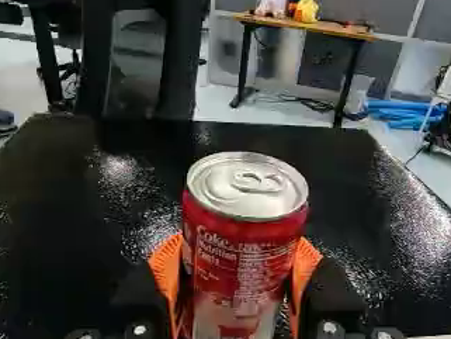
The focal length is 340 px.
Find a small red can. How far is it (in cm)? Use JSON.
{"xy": [245, 206], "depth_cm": 13.3}
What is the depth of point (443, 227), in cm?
31.8
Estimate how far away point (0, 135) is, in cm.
198.9
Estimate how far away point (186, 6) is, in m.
0.583
